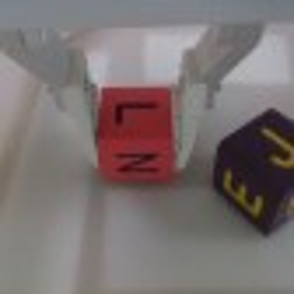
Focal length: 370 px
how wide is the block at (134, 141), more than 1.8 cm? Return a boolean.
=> True
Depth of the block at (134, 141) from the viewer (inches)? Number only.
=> 6.3
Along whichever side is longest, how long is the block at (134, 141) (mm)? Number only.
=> 46
